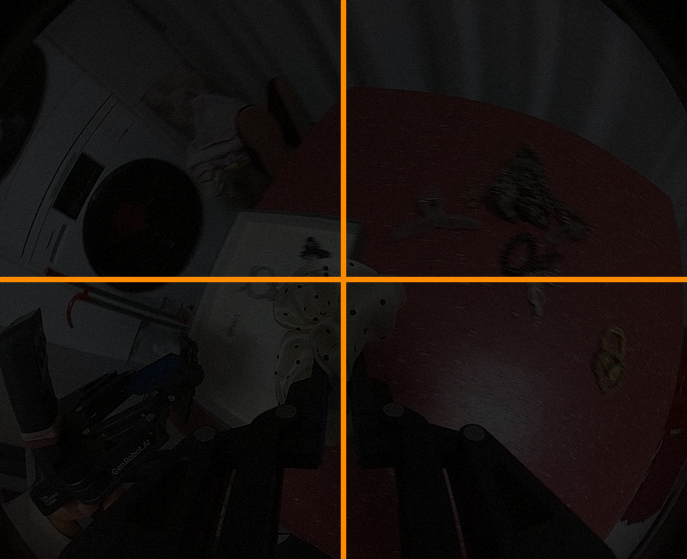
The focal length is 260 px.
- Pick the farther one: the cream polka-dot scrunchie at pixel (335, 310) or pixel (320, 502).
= pixel (320, 502)
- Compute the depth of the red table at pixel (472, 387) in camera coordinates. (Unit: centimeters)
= 23.8
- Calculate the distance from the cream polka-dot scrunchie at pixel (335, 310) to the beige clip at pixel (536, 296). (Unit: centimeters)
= 25.1
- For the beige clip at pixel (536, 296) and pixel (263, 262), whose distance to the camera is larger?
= pixel (263, 262)
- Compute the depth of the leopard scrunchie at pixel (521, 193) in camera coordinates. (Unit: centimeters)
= 24.6
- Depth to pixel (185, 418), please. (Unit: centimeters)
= 18.9
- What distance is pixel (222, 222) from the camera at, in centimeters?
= 103.5
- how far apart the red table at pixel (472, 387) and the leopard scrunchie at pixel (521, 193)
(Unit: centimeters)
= 23.3
